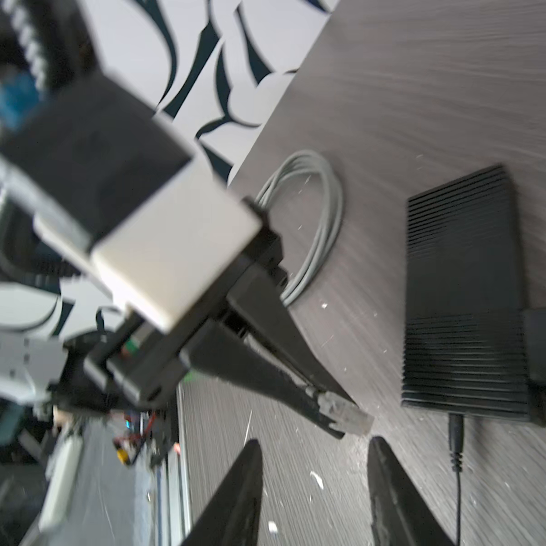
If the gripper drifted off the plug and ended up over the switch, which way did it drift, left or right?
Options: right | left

right

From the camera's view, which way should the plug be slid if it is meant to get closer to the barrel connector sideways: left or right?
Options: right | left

right

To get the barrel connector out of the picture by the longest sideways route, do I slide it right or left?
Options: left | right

left

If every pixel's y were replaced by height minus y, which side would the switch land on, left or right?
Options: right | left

right

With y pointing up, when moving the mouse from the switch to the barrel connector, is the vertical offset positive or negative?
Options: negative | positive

negative

